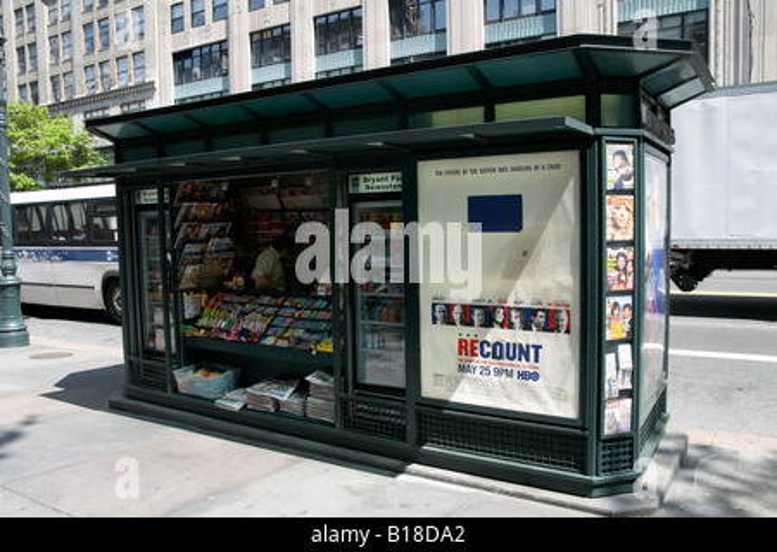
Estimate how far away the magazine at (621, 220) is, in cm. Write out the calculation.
Edges: (619, 194), (618, 241)
Actual size ≈ 32.2 cm
Apparent size = sqrt((619 - 618)^2 + (241 - 194)^2) = 47 px
Focal length ≈ 660 px
Depth = focal length * actual size / apparent size = 660 * 32.2 / 47 = 452.2 cm
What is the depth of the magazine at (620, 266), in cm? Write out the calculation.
Edges: (620, 246), (621, 291)
Actual size ≈ 30.8 cm
Apparent size = sqrt((621 - 620)^2 + (291 - 246)^2) = 45 px
Depth = focal length * actual size / apparent size = 660 * 30.8 / 45 = 451.7 cm
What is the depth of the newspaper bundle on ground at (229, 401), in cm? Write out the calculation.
Edges: (214, 404), (246, 392)
Actual size ≈ 33.3 cm
Apparent size = sqrt((246 - 214)^2 + (404 - 392)^2) = 34 px
Depth = focal length * actual size / apparent size = 660 * 33.3 / 34 = 646.4 cm
